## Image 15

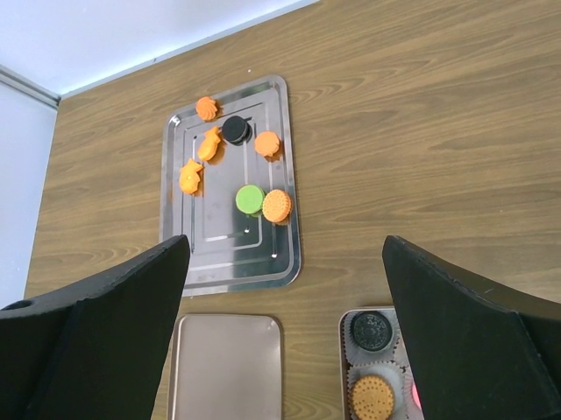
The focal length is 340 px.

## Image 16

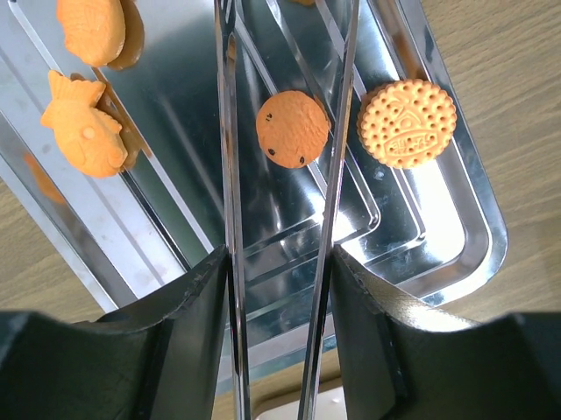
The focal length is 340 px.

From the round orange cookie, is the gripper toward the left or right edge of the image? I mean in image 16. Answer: Left
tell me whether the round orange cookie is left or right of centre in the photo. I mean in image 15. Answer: Right
